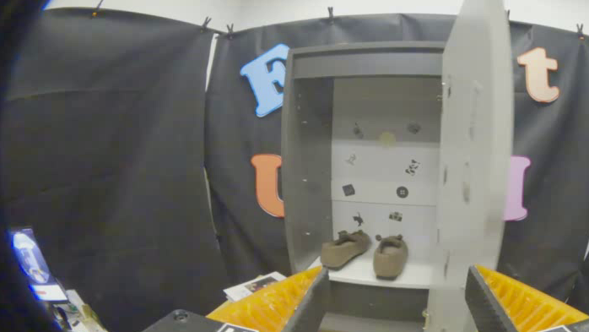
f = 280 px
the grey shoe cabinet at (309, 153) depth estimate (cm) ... 76.4
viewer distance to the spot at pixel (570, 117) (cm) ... 68.9
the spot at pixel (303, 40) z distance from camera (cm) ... 117.7
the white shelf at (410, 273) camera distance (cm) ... 63.0
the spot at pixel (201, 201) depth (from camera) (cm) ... 134.0
